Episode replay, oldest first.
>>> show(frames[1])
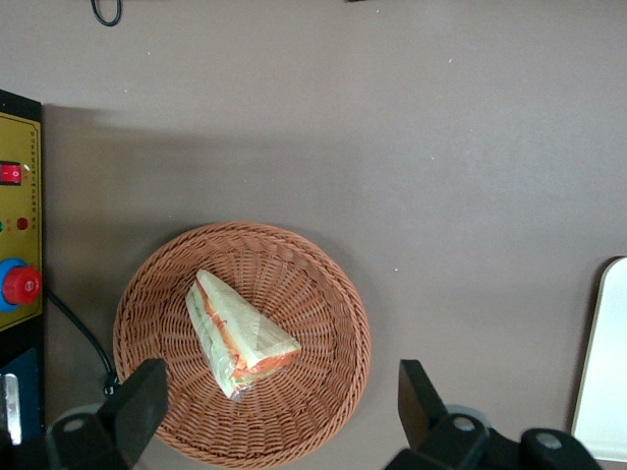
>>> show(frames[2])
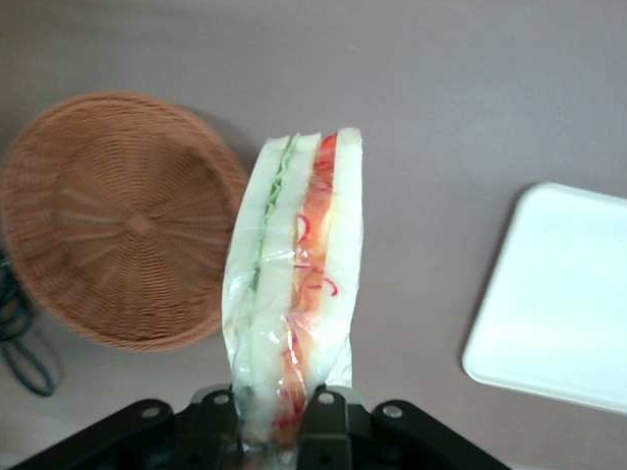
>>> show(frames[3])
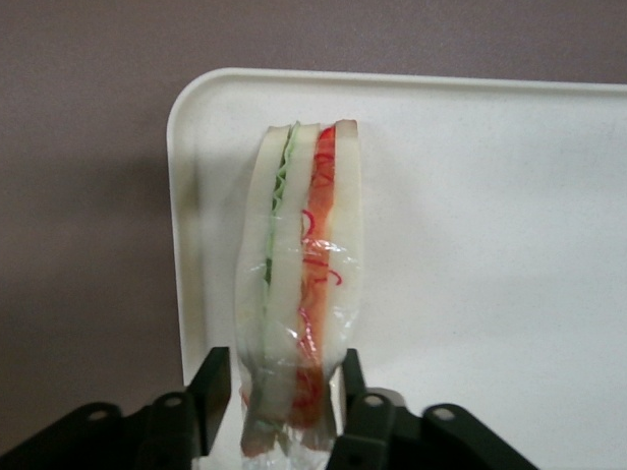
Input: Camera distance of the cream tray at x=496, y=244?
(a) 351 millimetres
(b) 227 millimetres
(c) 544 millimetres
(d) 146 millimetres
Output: (b) 227 millimetres
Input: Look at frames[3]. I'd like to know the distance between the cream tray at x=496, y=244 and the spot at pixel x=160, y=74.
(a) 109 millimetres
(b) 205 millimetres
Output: (b) 205 millimetres
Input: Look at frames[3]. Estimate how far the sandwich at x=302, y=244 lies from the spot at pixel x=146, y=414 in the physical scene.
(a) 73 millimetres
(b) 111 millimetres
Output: (a) 73 millimetres
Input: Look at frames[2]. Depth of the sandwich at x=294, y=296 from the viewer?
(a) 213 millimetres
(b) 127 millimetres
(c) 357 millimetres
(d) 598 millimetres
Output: (b) 127 millimetres
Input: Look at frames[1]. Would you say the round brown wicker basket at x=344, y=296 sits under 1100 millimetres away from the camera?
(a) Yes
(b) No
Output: (a) Yes
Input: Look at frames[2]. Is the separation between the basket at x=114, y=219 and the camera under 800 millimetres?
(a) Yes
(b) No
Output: (a) Yes
